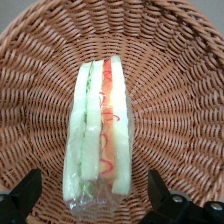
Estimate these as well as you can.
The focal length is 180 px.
The basket near 192,93 is on the left or the right of the end effector? Answer in JSON.
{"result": "right"}

Along the approach direction, how far must the gripper still advance to reach the basket near 192,93? [cm] No need to be exact. Answer in JSON.
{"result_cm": 7}

What vertical jog, in the gripper's own frame, puts the fingertips in line with the basket near 192,93? [cm] No need to be exact. Answer in JSON. Positive means down.
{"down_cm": -7}

